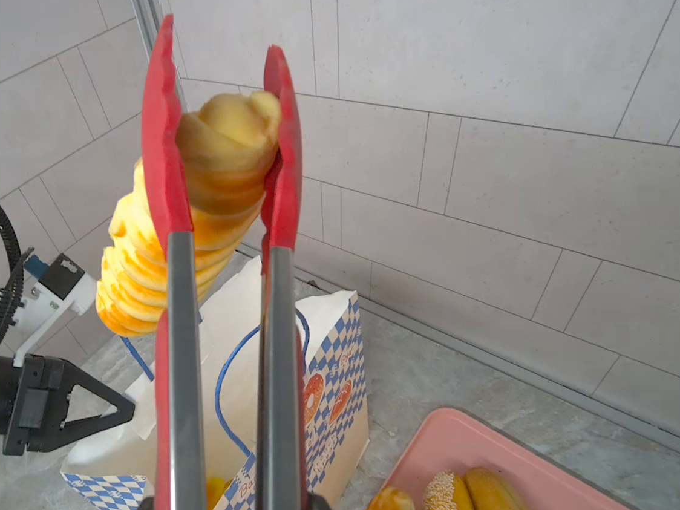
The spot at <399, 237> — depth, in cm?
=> 68.1
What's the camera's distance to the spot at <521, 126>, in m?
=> 0.512
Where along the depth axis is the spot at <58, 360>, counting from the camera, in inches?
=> 10.2
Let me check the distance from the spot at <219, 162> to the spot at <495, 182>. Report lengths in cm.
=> 49.0
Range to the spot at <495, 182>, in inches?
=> 22.1
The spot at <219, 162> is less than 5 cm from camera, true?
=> no
